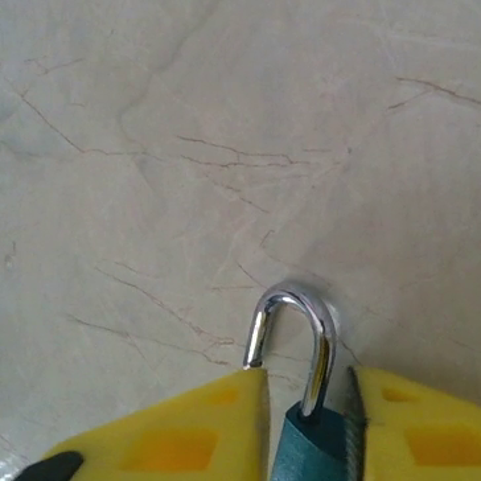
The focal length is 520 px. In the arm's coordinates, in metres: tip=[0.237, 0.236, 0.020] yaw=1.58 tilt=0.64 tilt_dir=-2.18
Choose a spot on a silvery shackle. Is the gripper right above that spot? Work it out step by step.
Silvery shackle: pixel (291, 331)
Going straight down, the gripper lands at: (328, 380)
Error right in the image: about -0.012 m
Error up in the image: about 0.006 m
Image right, in the arm's axes = (cos(yaw), sin(yaw)) = (cos(1.58), sin(1.58)) = (-0.009, 1.000)
Image up, in the arm's axes = (-sin(yaw), cos(yaw)) = (-1.000, -0.009)
Move = error right * image right + error up * image up = -0.012 * (-0.009, 1.000) + 0.006 * (-1.000, -0.009) = (-0.006, -0.012) m
New position = tip + move = (0.237, 0.236) + (-0.006, -0.012) = (0.231, 0.224) m
Length of the move = sqrt((-0.006)^2 + (-0.012)^2) = 0.013 m
Lined up (within 0.02 m)? 0.013 < 0.02, so yes
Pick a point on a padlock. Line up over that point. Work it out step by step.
Padlock: pixel (304, 452)
Going straight down, the gripper lands at: (328, 380)
Error right in the image: about -0.003 m
Error up in the image: about -0.013 m
Image right, in the arm's axes = (cos(yaw), sin(yaw)) = (cos(1.58), sin(1.58)) = (-0.009, 1.000)
Image up, in the arm's axes = (-sin(yaw), cos(yaw)) = (-1.000, -0.009)
Move = error right * image right + error up * image up = -0.003 * (-0.009, 1.000) + (-0.013) * (-1.000, -0.009) = (0.013, -0.003) m
New position = tip + move = (0.237, 0.236) + (0.013, -0.003) = (0.250, 0.233) m
Length of the move = sqrt(0.013^2 + (-0.003)^2) = 0.013 m
Lined up before moving (within 0.02 m)? 0.013 < 0.02, so yes
